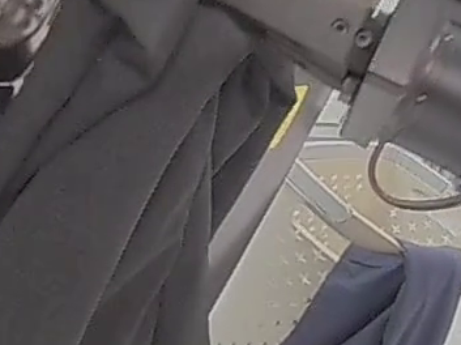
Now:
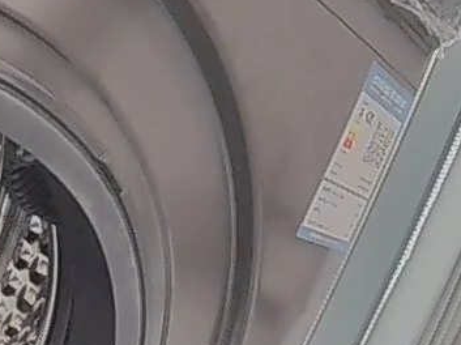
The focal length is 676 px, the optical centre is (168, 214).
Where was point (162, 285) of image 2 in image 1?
out of view
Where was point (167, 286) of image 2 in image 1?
hidden
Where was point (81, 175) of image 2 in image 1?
out of view
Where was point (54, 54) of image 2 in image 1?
out of view
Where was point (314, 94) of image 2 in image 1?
out of view
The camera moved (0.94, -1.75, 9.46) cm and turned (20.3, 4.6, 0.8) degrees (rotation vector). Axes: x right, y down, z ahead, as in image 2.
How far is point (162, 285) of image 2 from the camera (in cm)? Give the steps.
Match in image 1: out of view, so can't triangulate
Depth ~ 34.1 cm
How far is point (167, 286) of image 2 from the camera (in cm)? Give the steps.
Match in image 1: hidden, so can't triangulate
Depth ~ 34.5 cm
